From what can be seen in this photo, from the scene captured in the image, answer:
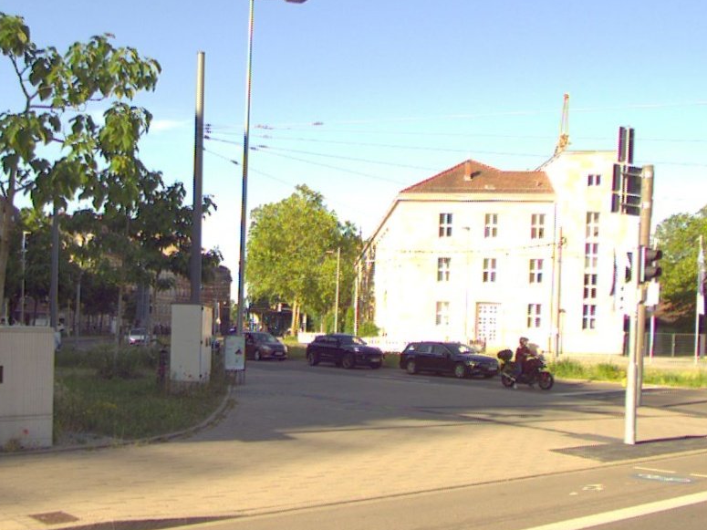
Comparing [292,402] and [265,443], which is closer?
[265,443]

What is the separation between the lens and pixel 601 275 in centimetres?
7694

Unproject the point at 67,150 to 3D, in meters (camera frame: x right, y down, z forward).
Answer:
(-3.85, -1.52, 11.97)

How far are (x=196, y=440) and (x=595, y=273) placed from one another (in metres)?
68.8

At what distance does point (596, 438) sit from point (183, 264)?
17339mm

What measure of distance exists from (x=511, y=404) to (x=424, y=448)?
28.5ft

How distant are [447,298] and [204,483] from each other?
6976 centimetres

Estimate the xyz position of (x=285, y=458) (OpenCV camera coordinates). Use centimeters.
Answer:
(-79, 219, 1067)

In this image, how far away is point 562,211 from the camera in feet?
254

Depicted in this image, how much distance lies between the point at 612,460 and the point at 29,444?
25.6 ft

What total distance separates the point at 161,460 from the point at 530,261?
231 ft

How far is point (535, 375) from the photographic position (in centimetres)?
3332

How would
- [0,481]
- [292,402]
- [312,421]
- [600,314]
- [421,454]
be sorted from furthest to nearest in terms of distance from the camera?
1. [600,314]
2. [292,402]
3. [312,421]
4. [421,454]
5. [0,481]

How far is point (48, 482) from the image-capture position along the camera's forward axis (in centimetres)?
788

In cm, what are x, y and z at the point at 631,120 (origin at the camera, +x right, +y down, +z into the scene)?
(702, -355, 2638)

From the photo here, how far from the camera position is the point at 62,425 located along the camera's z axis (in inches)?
440

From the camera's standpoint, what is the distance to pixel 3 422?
9484 mm

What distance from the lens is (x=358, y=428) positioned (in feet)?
45.6

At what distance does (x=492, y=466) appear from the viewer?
11618 mm

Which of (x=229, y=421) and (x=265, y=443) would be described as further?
(x=229, y=421)

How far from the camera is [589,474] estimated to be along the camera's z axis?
452 inches

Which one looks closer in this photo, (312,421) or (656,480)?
(656,480)

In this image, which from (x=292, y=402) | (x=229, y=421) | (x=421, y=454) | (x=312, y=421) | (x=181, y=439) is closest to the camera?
(x=181, y=439)
